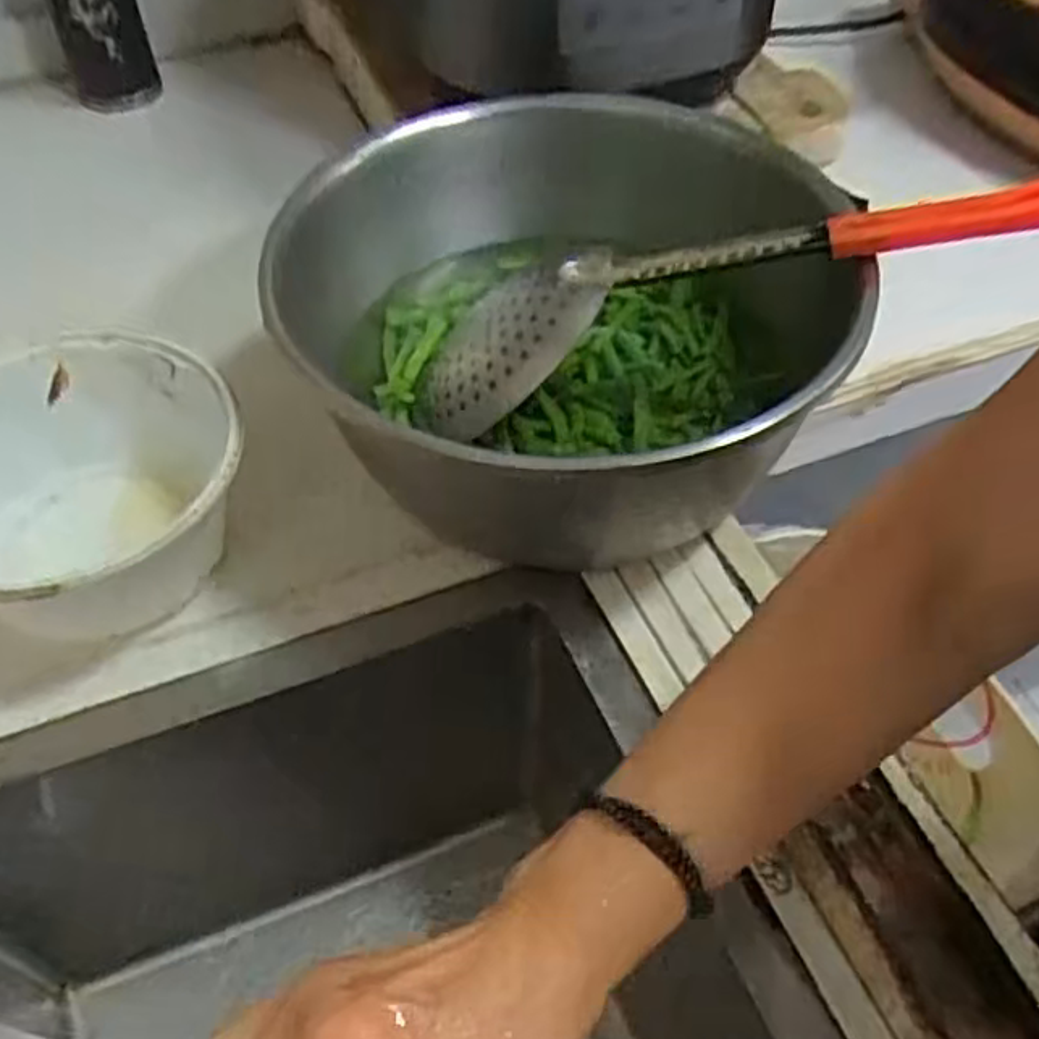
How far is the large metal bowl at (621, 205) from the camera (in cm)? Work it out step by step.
Edge pixels: (258, 306), (879, 306)
Real span ≈ 33.3 cm
Apparent span = 879 - 258 = 621 px
Focal length ≈ 980 px
Depth = focal length × real span / apparent span = 980 × 33.3 / 621 = 52.6 cm
